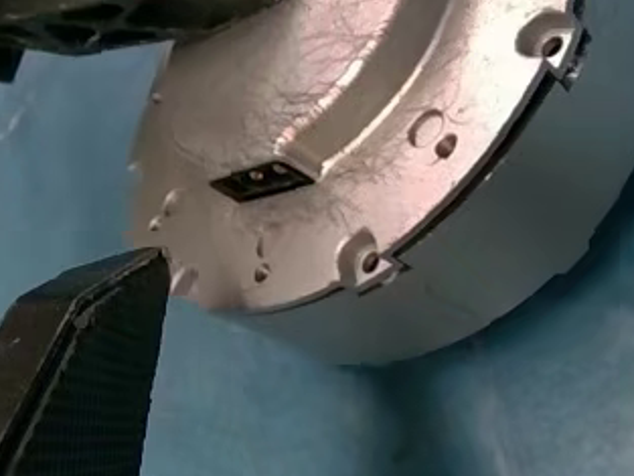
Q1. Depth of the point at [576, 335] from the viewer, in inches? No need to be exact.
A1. 5 in

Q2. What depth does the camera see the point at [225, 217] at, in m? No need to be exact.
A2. 0.12 m

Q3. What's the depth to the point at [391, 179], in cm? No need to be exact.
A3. 10 cm

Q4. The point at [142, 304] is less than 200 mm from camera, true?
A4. Yes

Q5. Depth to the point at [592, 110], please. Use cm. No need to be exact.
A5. 10 cm

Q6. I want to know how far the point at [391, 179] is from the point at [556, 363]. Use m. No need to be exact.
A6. 0.04 m

